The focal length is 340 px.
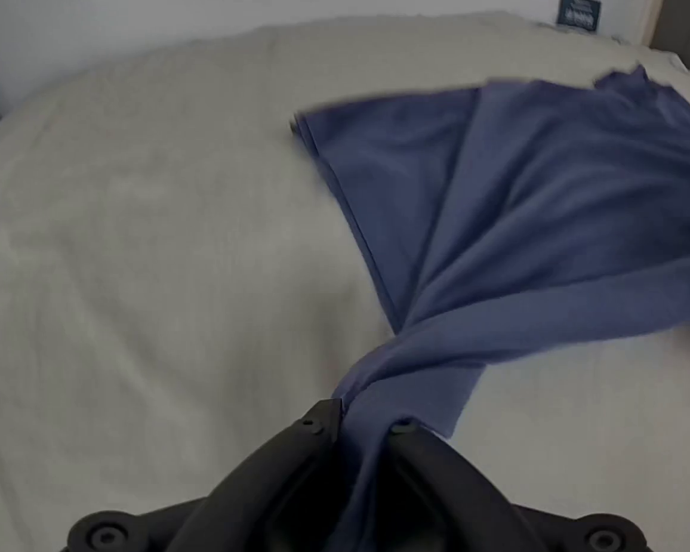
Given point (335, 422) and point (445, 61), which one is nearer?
point (335, 422)

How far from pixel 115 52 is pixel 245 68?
625 mm

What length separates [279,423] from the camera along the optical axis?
14.9 centimetres

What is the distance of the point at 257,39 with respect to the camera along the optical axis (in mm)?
532

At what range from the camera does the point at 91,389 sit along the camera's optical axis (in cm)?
15.6

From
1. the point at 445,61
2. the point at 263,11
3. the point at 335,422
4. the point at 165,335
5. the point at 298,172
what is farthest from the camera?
the point at 263,11

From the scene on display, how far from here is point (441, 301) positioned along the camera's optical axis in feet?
0.559

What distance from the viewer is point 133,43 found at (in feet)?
2.111

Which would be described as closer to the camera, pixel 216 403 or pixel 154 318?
pixel 216 403

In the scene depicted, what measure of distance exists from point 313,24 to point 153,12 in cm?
44.6

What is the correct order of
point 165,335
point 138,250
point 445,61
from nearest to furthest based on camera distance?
point 165,335, point 138,250, point 445,61

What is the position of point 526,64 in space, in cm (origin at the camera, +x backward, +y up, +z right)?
(-39.9, 32.0, 27.5)

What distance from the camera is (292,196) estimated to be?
0.767 ft

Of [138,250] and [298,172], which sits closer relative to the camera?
[138,250]

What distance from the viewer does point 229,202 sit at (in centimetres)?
23.4

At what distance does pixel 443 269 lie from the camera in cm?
18.0

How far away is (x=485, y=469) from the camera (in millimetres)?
130

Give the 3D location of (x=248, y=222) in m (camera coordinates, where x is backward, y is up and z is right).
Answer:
(-0.222, 0.036, -0.065)

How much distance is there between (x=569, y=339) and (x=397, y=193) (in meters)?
0.139

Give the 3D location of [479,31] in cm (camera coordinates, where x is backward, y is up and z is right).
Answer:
(-51.7, 48.2, 26.4)

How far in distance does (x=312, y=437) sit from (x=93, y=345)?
0.171 metres

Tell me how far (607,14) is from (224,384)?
135.2cm

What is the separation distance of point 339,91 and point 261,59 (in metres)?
0.203
